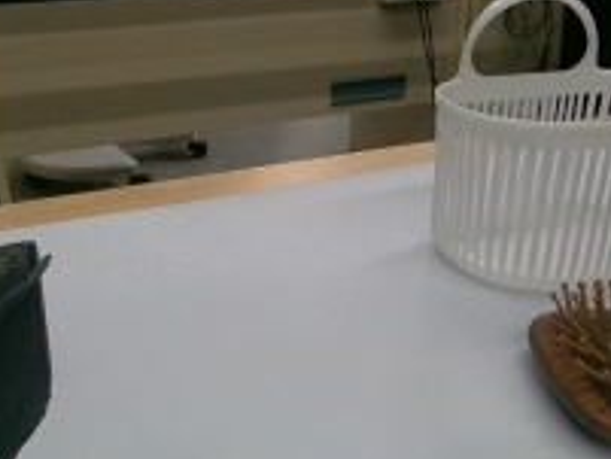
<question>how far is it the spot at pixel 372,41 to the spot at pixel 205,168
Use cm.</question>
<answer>About 76.4 centimetres</answer>
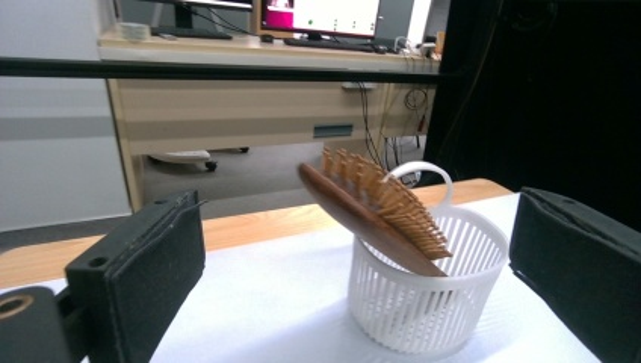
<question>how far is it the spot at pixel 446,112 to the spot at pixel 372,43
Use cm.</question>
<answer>About 56.4 centimetres</answer>
